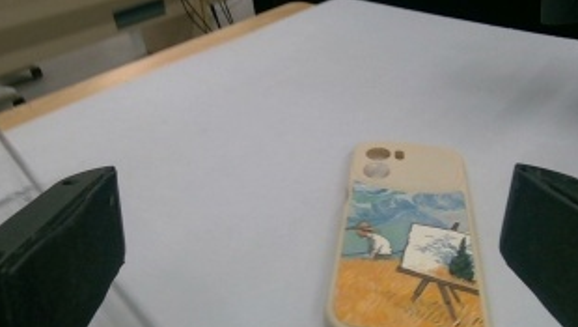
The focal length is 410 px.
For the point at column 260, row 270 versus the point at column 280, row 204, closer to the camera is the point at column 260, row 270.
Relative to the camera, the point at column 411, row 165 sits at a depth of 299 mm.
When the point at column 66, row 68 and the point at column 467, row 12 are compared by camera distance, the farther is the point at column 66, row 68.
